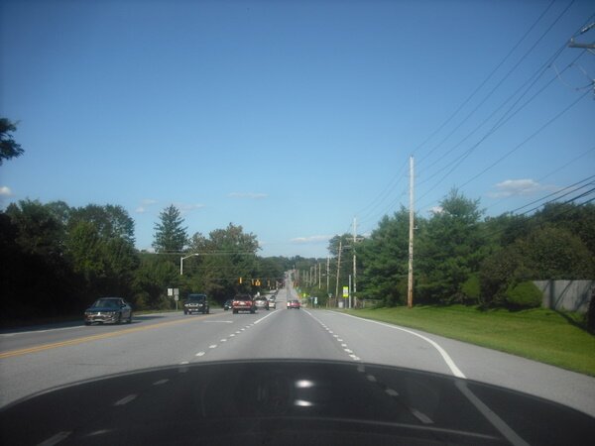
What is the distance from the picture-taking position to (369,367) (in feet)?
48.7

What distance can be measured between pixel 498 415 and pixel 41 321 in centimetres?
3640

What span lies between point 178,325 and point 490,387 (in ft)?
80.5

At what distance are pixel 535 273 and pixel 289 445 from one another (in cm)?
3991

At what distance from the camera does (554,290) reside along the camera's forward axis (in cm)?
3975

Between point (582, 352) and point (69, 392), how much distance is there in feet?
57.5

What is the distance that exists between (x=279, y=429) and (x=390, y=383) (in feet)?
15.6

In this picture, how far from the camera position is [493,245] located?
63.0 metres

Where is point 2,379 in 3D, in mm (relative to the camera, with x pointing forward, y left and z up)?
(12070, 5664, -2998)

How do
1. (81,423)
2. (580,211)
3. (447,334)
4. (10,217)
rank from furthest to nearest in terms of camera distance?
1. (580,211)
2. (10,217)
3. (447,334)
4. (81,423)

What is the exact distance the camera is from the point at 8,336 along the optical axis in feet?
83.5

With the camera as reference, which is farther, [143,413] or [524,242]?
[524,242]

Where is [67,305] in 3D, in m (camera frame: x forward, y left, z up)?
(49.34, 18.02, -6.50)

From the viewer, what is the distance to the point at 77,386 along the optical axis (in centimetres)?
1141

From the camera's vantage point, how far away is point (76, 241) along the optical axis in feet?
189

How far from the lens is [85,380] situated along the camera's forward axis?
12.2m

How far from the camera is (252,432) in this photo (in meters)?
7.78

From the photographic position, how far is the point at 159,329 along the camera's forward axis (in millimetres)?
29953

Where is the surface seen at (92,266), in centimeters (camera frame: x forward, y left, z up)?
(5706, 1858, -391)

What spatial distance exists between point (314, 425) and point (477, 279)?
150ft

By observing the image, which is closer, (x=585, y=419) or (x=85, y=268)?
(x=585, y=419)

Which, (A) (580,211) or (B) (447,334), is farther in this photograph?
(A) (580,211)

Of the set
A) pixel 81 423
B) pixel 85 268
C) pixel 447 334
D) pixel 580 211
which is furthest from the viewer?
pixel 580 211
